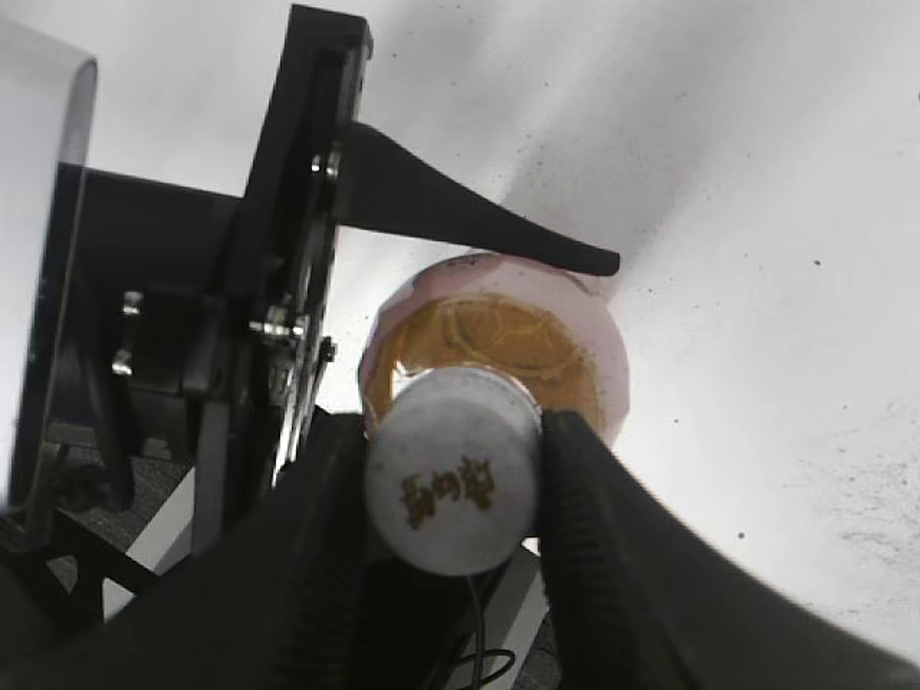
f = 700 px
gripper opening for the cap: 0.026m
the cap distance from viewpoint: 0.106m
